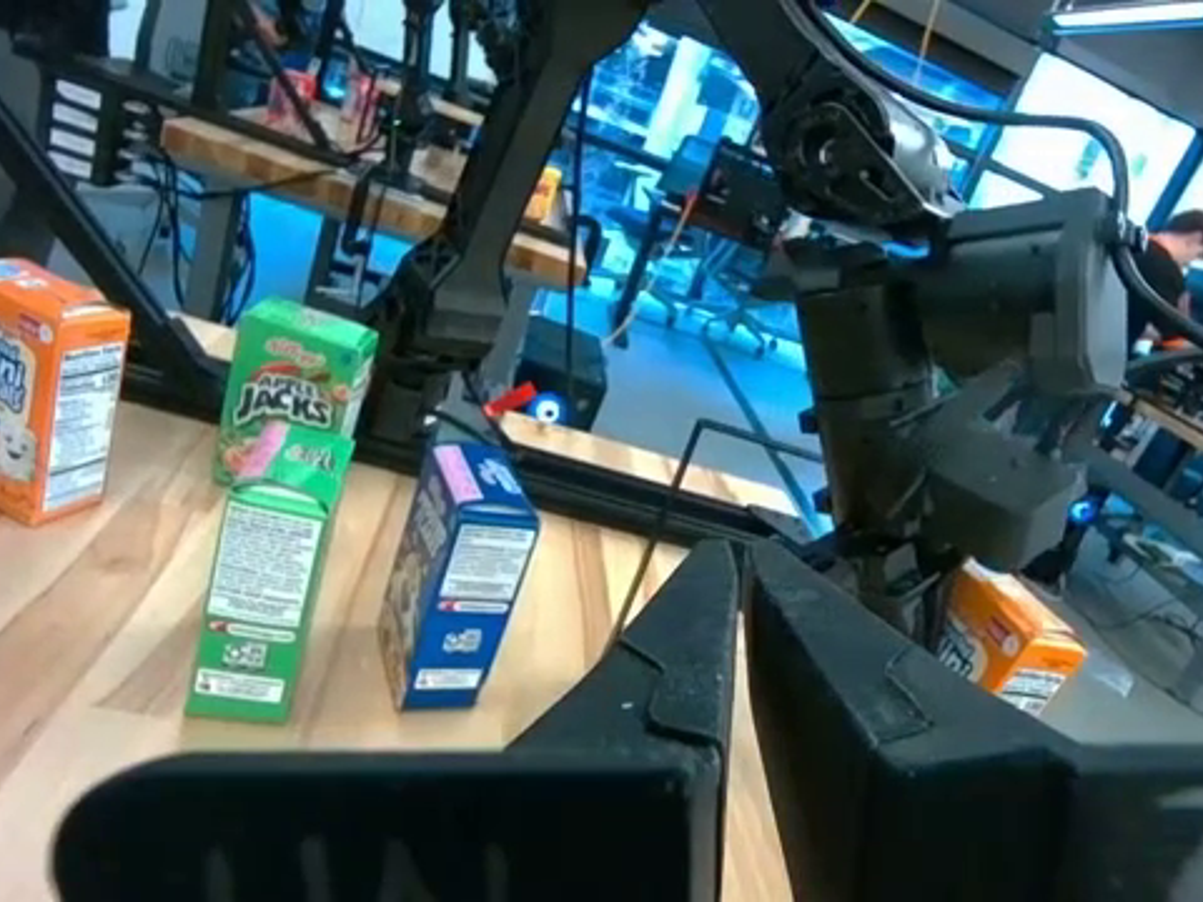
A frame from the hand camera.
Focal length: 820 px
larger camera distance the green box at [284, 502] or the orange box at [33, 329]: The orange box
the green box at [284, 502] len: 0.134 metres
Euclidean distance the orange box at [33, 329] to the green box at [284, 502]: 0.193 metres
